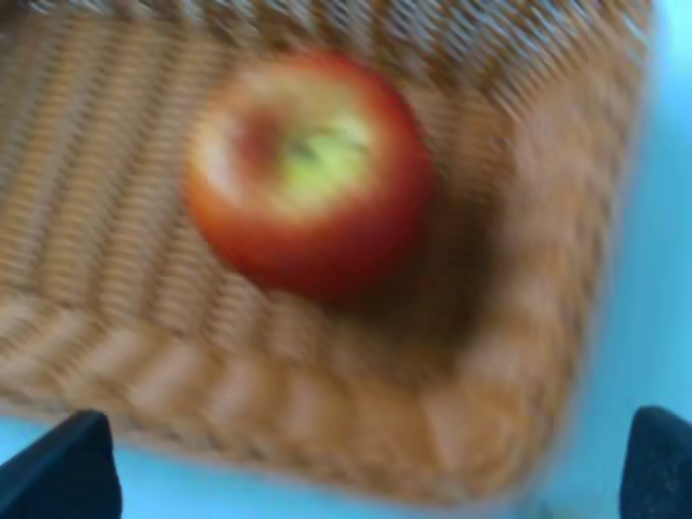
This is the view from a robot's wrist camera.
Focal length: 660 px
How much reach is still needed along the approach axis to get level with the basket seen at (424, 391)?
11.3 cm
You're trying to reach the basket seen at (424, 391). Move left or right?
right
